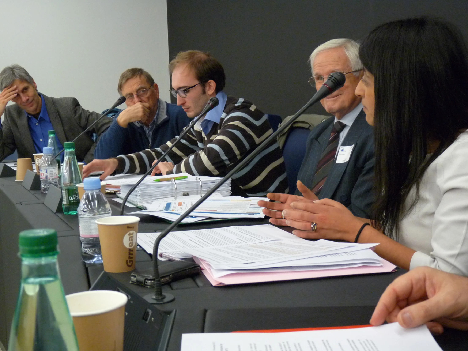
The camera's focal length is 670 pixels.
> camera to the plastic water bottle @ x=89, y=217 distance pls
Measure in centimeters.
It's about 114.0 cm away.
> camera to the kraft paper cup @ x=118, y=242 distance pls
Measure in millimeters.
Approximately 1055 mm.
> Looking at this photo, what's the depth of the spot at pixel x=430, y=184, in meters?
The spot at pixel x=430, y=184 sits about 1.230 m away.
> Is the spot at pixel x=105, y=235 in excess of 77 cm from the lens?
yep
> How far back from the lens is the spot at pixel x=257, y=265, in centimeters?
Roughly 105.4 cm.
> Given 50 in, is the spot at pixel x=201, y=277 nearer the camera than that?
yep
